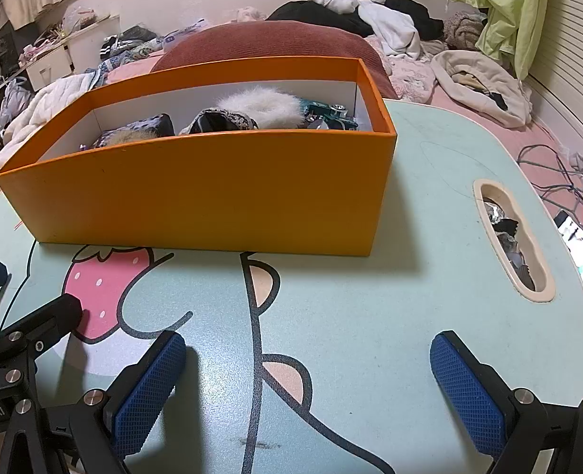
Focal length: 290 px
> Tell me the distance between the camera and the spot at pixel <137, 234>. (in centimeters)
Approximately 14.5 centimetres.
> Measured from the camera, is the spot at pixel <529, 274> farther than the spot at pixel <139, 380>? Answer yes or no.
Yes.
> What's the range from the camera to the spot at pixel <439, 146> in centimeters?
Approximately 21.7 centimetres.
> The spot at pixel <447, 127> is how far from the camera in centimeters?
Approximately 24.3 centimetres.
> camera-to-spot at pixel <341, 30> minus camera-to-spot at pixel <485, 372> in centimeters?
Approximately 26.2 centimetres.
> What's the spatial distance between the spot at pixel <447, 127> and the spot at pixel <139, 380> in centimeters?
Approximately 30.3 centimetres.
